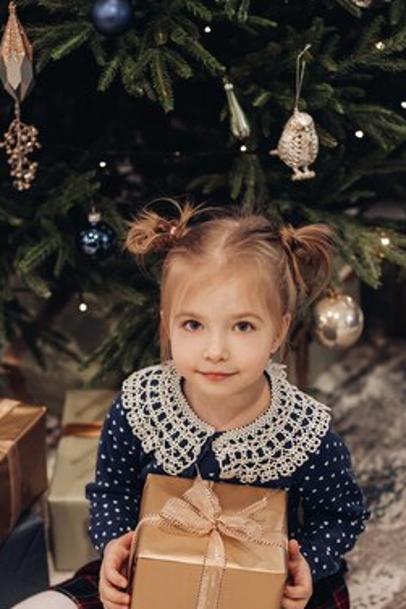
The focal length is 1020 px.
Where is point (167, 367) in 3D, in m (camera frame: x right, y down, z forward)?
(-0.05, 0.08, 1.34)

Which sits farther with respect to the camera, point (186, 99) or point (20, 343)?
point (20, 343)

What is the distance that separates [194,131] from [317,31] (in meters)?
0.26

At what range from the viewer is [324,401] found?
201 cm

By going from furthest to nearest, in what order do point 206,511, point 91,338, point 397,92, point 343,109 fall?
1. point 91,338
2. point 397,92
3. point 343,109
4. point 206,511

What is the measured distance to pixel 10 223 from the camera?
5.15 feet

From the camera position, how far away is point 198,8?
138 cm

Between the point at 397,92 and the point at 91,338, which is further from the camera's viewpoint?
the point at 91,338

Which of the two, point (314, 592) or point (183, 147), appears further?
point (183, 147)

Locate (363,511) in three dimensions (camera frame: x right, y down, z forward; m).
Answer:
(0.21, 0.27, 1.33)

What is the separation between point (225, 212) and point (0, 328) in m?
0.43

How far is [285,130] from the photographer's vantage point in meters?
1.45

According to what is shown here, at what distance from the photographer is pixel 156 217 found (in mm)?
1263

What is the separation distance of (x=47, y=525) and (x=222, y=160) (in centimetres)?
66

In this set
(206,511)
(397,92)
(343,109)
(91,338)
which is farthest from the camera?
(91,338)

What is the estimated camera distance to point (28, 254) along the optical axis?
151 centimetres

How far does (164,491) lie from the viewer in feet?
4.02

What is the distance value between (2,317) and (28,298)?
60cm

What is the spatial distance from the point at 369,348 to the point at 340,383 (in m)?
0.17

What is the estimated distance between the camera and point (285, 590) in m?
1.23

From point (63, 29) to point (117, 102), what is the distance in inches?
11.6

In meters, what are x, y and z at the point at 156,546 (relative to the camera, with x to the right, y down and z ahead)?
(-0.05, 0.28, 1.16)

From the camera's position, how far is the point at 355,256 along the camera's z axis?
1571 mm
